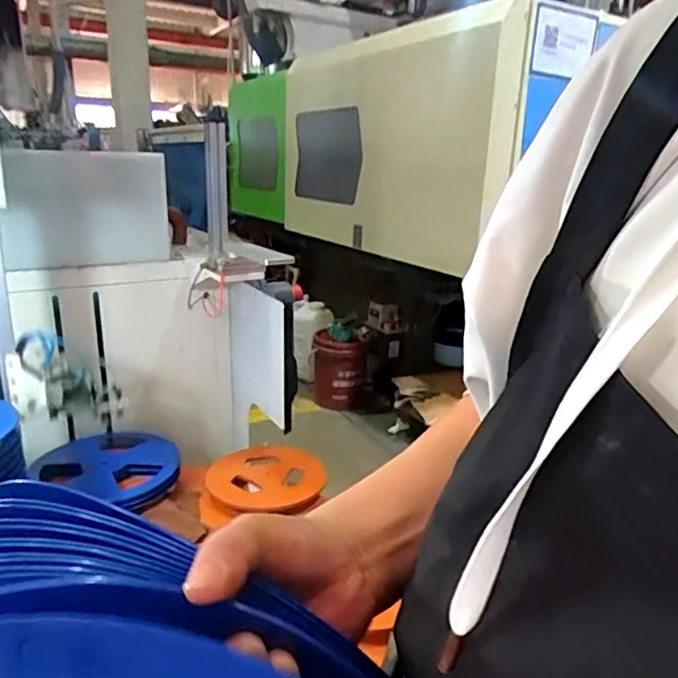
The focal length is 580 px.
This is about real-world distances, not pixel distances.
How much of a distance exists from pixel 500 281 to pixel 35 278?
130.5 centimetres

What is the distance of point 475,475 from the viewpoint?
0.748ft

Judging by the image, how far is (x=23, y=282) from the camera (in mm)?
1297

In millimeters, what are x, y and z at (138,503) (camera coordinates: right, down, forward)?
(-415, 339, 1200)

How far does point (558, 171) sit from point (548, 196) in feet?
0.04

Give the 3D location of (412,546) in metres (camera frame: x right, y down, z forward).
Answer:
(0.039, 0.112, 0.312)

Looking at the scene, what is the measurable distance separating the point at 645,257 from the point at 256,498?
1.13 meters

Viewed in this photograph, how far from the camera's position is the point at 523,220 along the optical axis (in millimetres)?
262

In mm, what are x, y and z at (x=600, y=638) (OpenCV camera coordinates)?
(77, 89, 172)

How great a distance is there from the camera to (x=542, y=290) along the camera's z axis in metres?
0.25

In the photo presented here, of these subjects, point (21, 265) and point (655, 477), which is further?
point (21, 265)

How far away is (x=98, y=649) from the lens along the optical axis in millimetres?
197

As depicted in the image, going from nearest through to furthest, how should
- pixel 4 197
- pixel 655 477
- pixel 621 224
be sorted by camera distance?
pixel 655 477 < pixel 621 224 < pixel 4 197

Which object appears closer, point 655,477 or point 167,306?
point 655,477

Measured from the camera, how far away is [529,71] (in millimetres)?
2021

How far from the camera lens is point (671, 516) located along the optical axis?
0.492 ft

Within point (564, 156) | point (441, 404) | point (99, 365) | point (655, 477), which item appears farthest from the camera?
point (441, 404)

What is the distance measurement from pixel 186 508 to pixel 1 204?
26.77 inches

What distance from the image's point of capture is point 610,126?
0.739ft

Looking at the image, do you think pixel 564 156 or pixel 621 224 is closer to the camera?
pixel 621 224

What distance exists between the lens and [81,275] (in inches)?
54.06

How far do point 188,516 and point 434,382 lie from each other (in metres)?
1.77

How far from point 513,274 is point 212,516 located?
108.6 cm
